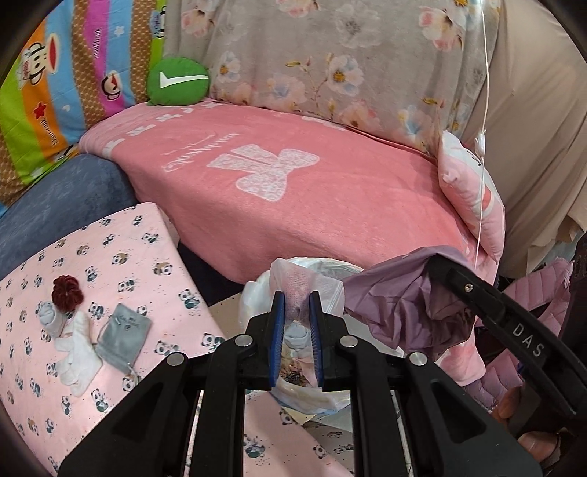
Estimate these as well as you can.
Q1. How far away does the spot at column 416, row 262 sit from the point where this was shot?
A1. 138 mm.

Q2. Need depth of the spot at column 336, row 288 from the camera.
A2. 134 mm.

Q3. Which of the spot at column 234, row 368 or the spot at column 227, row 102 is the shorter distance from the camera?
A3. The spot at column 234, row 368.

